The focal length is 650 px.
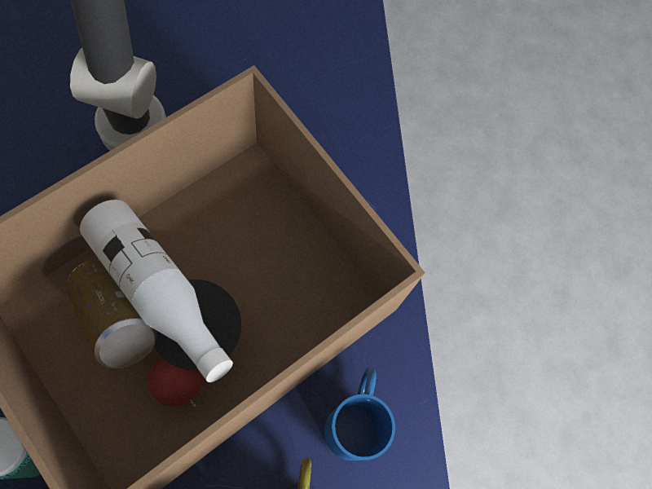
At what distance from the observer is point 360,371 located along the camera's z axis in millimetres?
794

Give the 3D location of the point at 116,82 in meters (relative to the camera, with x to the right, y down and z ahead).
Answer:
(-0.237, -0.183, 0.731)

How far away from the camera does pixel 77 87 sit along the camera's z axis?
0.74 metres

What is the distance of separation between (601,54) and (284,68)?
1217 mm

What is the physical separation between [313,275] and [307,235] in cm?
5.4

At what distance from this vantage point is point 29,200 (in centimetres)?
65.4

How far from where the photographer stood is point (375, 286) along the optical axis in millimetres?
812

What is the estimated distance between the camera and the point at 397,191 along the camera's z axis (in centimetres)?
87.5

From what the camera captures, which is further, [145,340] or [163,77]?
[163,77]

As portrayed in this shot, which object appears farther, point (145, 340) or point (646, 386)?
point (646, 386)

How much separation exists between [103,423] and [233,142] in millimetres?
376

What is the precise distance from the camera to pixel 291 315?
0.81 m

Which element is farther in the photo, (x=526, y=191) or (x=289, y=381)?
(x=526, y=191)

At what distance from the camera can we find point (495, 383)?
4.815 ft

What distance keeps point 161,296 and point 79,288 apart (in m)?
0.12

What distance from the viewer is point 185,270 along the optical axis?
2.672ft

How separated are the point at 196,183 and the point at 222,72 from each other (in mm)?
175

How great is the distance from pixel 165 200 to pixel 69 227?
139 millimetres

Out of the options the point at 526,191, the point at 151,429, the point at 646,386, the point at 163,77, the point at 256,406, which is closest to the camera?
the point at 256,406

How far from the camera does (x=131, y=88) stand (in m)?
0.73

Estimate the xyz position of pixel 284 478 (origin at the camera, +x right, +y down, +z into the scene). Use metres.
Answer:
(-0.048, 0.271, 0.748)

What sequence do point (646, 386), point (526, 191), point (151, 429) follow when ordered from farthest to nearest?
point (526, 191) → point (646, 386) → point (151, 429)

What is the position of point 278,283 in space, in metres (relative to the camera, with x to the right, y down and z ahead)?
(-0.060, 0.049, 0.819)
